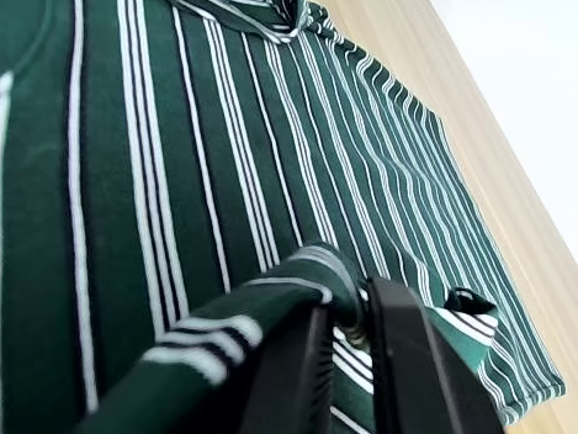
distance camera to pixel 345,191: 0.230 metres
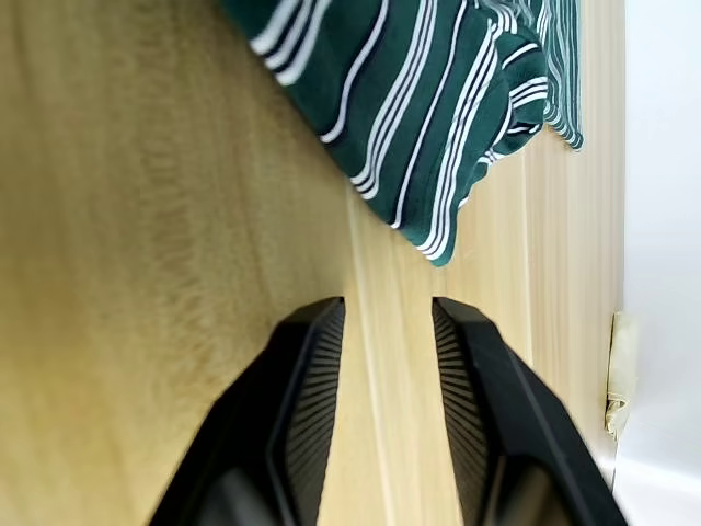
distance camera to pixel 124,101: 0.073 metres
